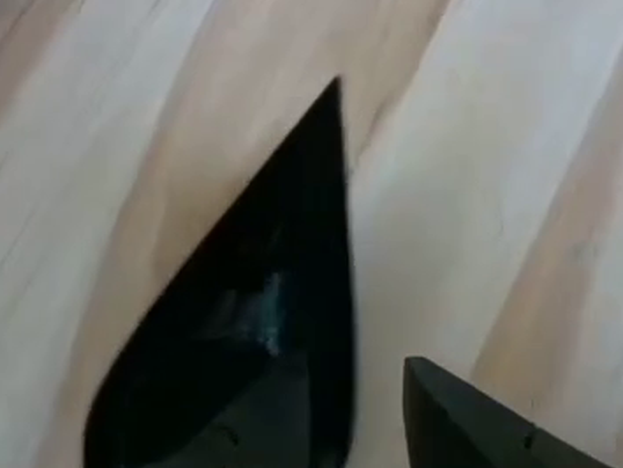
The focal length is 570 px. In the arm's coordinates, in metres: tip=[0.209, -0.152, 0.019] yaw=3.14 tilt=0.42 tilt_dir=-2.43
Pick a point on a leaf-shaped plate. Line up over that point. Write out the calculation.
Leaf-shaped plate: at (245, 317)
Spot straight below the gripper: (342, 367)
Offset right in the image ≈ -0.021 m
Offset up in the image ≈ 0.012 m
Image right, in the arm's axes = (cos(yaw), sin(yaw)) = (cos(3.14), sin(3.14)) = (-1.000, 0.002)
Image up, in the arm's axes = (-sin(yaw), cos(yaw)) = (-0.002, -1.000)
Move = offset right × image right + offset up × image up = -0.021 × (-1.000, 0.002) + 0.012 × (-0.002, -1.000) = (0.021, -0.012) m
Target = tip + move = (0.209, -0.152) + (0.021, -0.012) = (0.230, -0.164) m
Distance to move = √(0.021² + (-0.012)²) = 0.024 m
Already lined up (within 0.02 m)? 0.024 ≥ 0.02, so no
